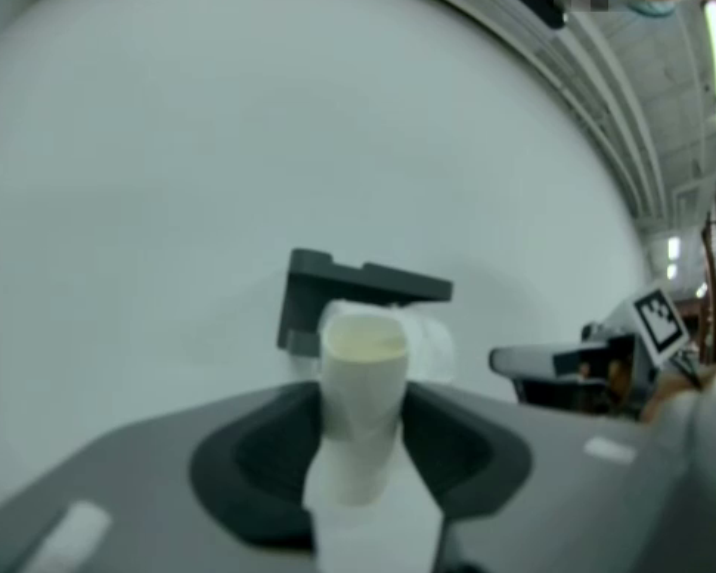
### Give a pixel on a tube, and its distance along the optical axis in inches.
(362,392), 3.3 inches

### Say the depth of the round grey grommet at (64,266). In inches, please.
no round grey grommet visible

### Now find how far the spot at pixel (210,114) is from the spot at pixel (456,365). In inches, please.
21.1

